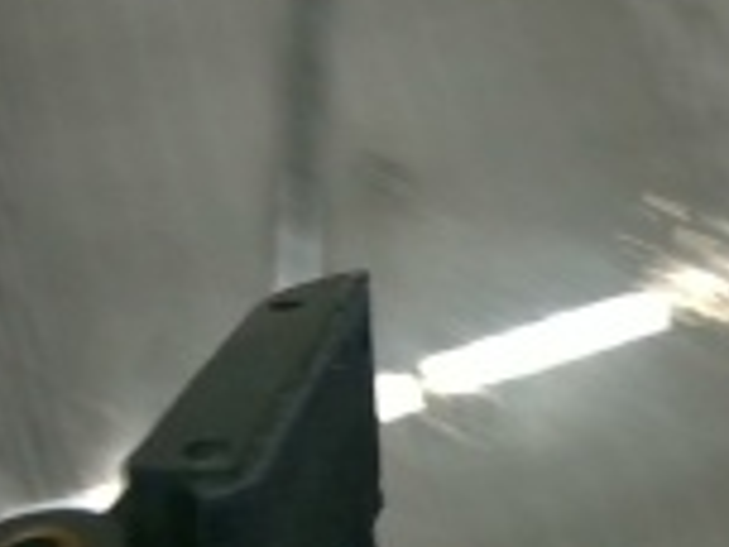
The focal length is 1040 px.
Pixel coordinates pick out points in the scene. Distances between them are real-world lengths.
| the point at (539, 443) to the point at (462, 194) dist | 58 millimetres |
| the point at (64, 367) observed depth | 220 millimetres |
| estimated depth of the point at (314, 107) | 240 millimetres |
